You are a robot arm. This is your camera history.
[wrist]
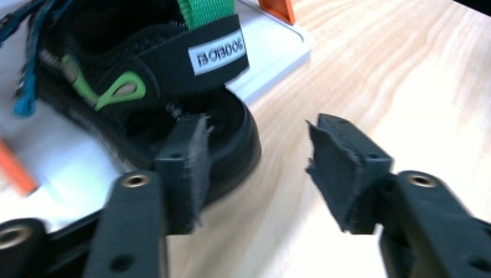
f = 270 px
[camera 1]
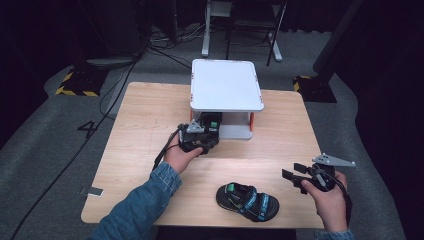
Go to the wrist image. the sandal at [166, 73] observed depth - 4.7 inches
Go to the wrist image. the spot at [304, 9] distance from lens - 11.9 inches
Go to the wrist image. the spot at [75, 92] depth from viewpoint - 5.7 inches
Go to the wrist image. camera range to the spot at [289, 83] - 8.9 inches
